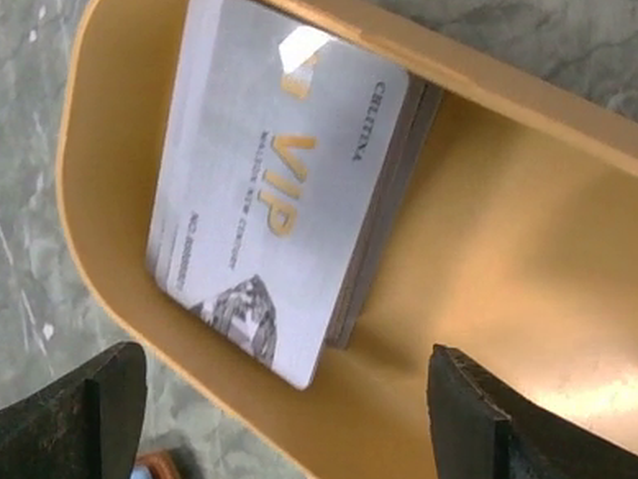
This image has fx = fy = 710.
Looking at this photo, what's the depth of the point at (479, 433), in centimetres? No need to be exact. Around 10 centimetres.
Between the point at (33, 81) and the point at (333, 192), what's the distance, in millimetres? Around 163 millimetres.
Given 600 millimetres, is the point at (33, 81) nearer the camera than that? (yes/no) Yes.
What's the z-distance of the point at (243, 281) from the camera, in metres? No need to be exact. Around 0.19 metres.
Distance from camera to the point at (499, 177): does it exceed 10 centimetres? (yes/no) Yes.
